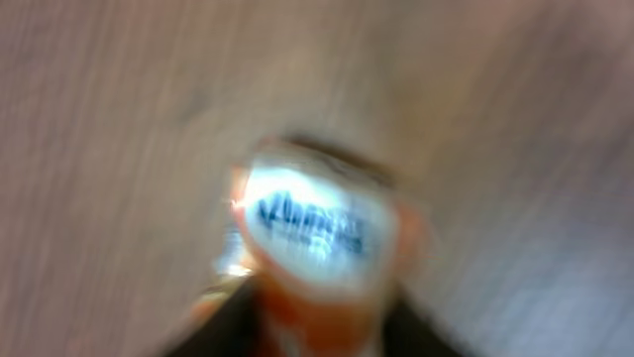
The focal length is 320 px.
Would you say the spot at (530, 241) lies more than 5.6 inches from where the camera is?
No
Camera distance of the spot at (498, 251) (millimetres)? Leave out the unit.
99
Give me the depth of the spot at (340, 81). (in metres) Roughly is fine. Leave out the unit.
0.10
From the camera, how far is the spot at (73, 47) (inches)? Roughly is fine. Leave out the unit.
5
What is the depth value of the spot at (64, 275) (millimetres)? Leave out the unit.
131
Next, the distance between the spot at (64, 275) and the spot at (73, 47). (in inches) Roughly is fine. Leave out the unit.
4
